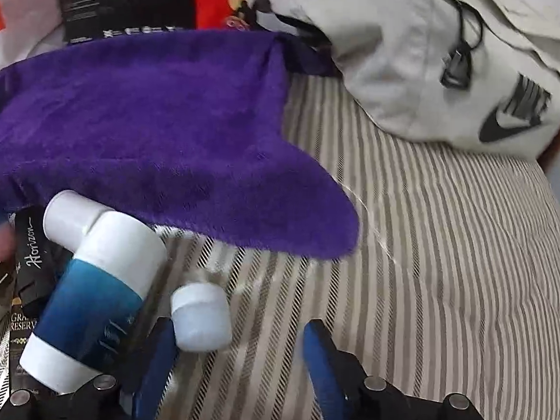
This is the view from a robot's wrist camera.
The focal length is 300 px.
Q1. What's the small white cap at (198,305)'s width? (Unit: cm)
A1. 2.3 centimeters

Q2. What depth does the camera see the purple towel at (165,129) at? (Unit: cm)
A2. 19.1 centimeters

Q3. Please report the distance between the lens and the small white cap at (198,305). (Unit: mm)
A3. 116 millimeters

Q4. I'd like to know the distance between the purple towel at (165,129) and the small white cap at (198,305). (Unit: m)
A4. 0.135 meters

